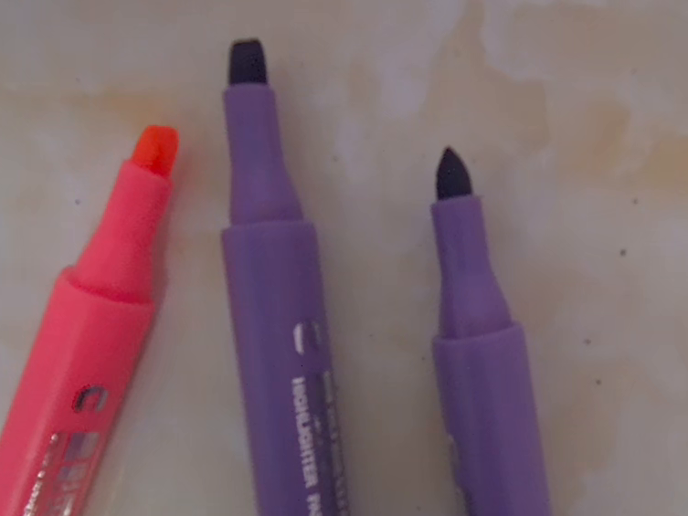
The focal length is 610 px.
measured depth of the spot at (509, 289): 10.1 cm
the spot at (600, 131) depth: 9.7 cm
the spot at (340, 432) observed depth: 10.8 cm
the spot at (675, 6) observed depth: 9.4 cm
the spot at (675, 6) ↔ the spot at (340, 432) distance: 8.6 cm
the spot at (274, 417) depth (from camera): 9.7 cm
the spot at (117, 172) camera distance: 11.6 cm
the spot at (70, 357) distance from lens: 10.6 cm
